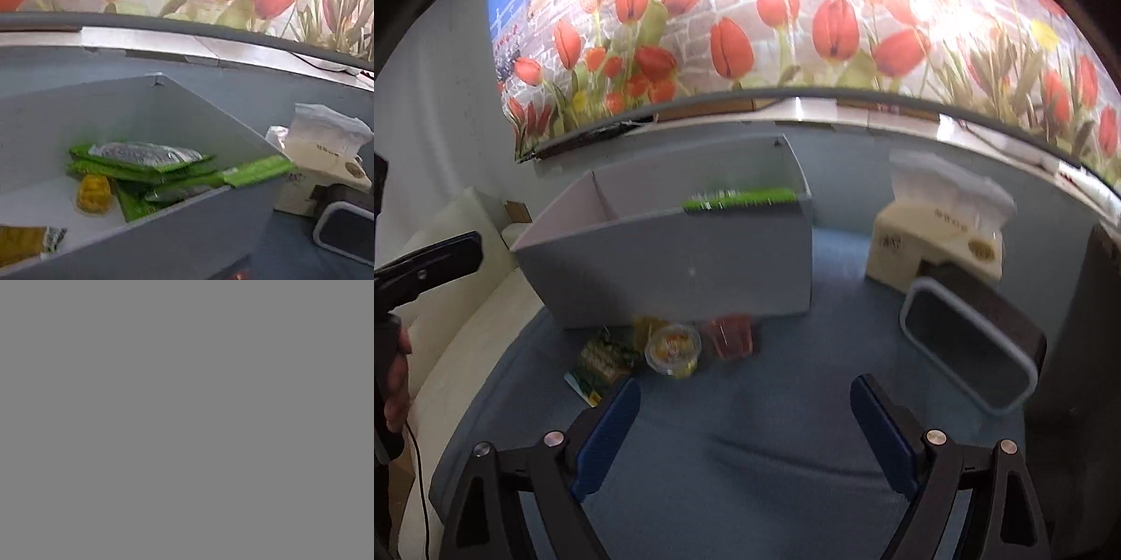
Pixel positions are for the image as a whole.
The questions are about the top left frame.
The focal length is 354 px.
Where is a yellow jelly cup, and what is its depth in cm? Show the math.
Location: (92, 193)
Opposite edges: (91, 214), (97, 175)
Apparent size = √((97 - 91)² + (214 - 175)²) = 39 px
Physical size ≈ 4.2 cm
Distance = focal length · physical size / apparent size = 354 · 4.2 / 39 = 38.1 cm
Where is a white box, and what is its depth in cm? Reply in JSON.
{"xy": [121, 271], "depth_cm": 22.0}
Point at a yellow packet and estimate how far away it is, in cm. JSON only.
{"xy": [15, 248], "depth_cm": 30.2}
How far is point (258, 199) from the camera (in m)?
0.284
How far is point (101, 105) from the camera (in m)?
0.386
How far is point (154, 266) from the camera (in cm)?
24.4
